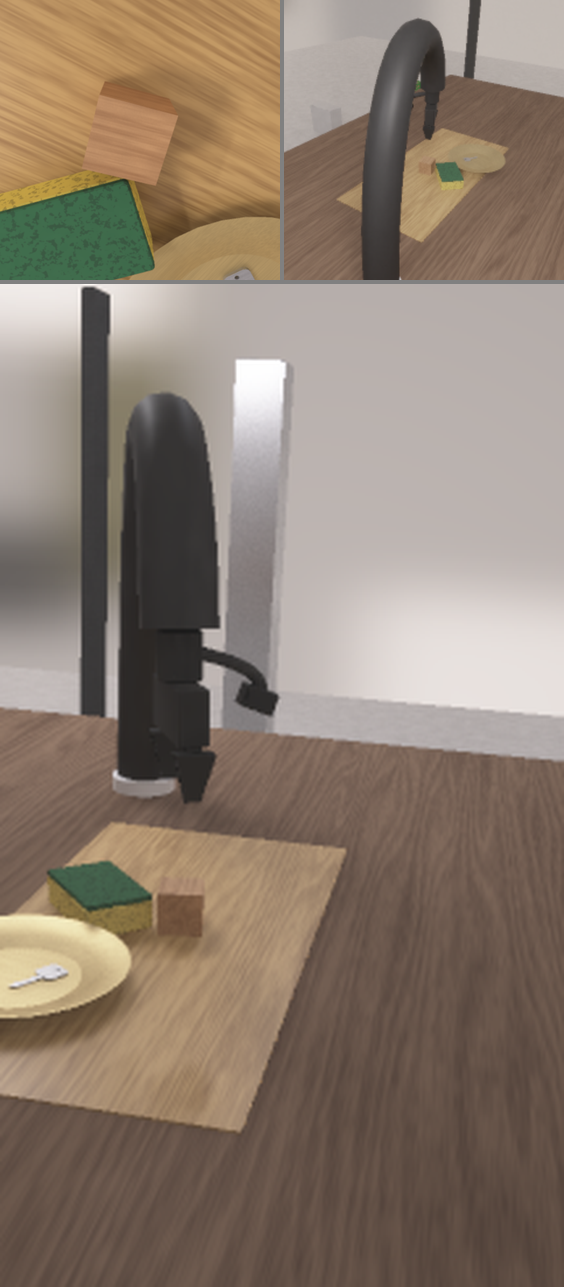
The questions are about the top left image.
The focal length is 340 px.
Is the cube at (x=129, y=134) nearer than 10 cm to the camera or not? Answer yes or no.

No

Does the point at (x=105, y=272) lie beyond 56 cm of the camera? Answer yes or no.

No

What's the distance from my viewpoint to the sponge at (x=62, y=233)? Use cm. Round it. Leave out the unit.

22

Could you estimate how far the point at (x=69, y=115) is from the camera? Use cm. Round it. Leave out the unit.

23

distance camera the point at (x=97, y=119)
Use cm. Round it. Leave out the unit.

19

